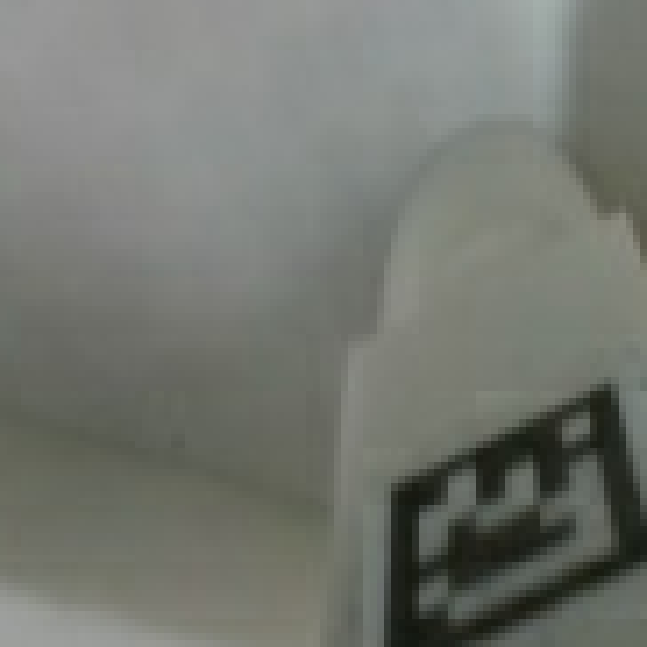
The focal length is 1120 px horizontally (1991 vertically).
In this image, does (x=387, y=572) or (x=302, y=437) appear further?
(x=302, y=437)

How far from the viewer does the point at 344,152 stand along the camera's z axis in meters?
0.148

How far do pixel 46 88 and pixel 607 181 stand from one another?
0.237 ft

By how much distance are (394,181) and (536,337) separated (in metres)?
0.045

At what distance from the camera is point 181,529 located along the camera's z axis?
14.8 cm

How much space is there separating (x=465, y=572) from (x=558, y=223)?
0.046m

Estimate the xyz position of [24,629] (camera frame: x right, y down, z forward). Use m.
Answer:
(-0.034, 0.020, 0.135)

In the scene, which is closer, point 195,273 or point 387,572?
point 387,572

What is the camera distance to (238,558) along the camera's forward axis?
146 mm

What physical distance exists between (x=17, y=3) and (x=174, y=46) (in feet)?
0.062

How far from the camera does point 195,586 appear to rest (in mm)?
141

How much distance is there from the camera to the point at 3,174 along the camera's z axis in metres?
0.151

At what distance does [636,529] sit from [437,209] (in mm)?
60

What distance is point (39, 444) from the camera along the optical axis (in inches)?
6.10

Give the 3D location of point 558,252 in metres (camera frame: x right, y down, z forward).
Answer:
(0.025, -0.004, 0.117)

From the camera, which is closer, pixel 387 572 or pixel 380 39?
pixel 387 572

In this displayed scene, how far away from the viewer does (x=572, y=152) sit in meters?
0.146

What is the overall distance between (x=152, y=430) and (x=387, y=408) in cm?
5.6

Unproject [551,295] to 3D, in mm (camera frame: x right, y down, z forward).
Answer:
(23, -2, 112)

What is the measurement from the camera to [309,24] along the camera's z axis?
0.477 ft

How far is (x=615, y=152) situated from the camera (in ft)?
0.478
